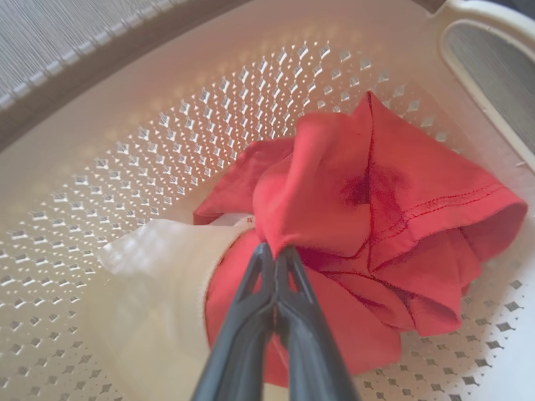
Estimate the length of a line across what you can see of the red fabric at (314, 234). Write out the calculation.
True span: about 17.5 cm
Endpoints: (225, 174), (454, 329)
Span in pixels = sqrt((454 - 225)^2 + (329 - 174)^2) = 277 px
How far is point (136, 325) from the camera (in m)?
0.24
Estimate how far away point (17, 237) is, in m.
0.14
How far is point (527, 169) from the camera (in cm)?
14.8
